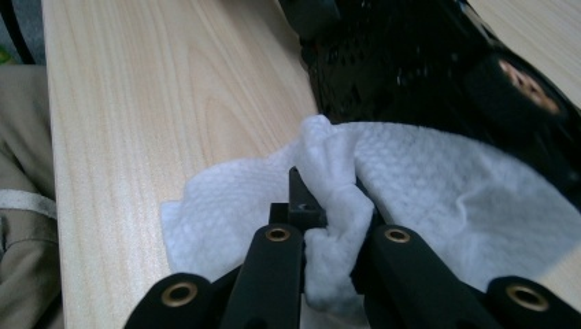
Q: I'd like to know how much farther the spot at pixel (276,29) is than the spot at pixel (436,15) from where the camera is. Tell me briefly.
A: 8.7 centimetres more distance.
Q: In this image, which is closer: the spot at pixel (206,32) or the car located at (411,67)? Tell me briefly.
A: Closer: the car located at (411,67)
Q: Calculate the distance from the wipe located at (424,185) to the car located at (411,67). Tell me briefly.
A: That's roughly 4.4 centimetres.
